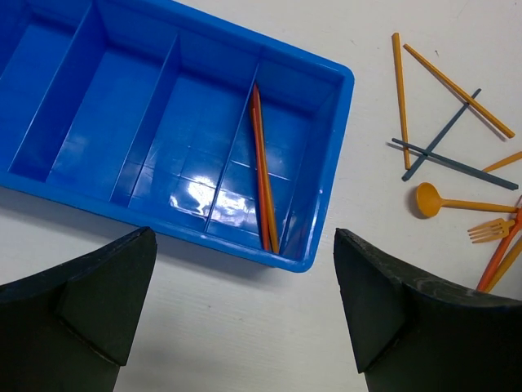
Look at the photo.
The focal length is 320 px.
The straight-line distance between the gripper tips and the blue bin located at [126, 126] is 0.245 m.
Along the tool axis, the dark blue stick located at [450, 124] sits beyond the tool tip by 0.257 m.
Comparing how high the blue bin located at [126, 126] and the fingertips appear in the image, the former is higher.
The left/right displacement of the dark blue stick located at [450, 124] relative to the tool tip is 0.259 m right.
